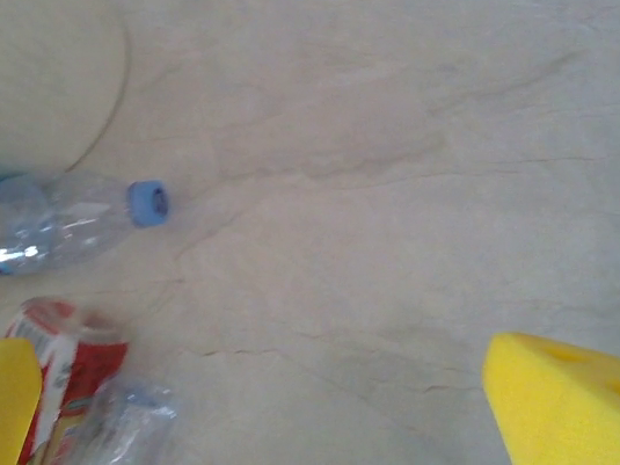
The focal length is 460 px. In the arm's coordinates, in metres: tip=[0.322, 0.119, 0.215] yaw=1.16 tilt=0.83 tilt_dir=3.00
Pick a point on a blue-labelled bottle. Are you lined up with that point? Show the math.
Blue-labelled bottle: at (20, 224)
Spot straight below the gripper: (352, 349)
Gap right in the image: about -0.213 m
Gap up in the image: about 0.083 m
Image right, in the arm's axes = (cos(yaw), sin(yaw)) = (cos(1.16), sin(1.16)) = (0.399, 0.917)
Image up, in the arm's axes = (-sin(yaw), cos(yaw)) = (-0.917, 0.399)
Move = gap right * image right + gap up * image up = -0.213 * (0.399, 0.917) + 0.083 * (-0.917, 0.399) = (-0.161, -0.162) m
New position = tip + move = (0.322, 0.119) + (-0.161, -0.162) = (0.161, -0.043) m
Distance to move = sqrt((-0.161)^2 + (-0.162)^2) = 0.228 m
Lined up (within 0.02 m)? 0.228 >= 0.02, so no
